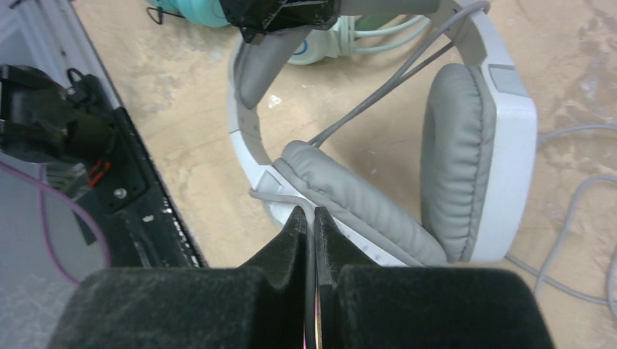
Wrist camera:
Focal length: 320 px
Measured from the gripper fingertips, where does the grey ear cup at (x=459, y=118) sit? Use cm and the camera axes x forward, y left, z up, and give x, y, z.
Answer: (1.3, -7.7, 4.7)
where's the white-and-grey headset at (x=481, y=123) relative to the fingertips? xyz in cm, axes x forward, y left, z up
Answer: (1.0, -8.7, 4.4)
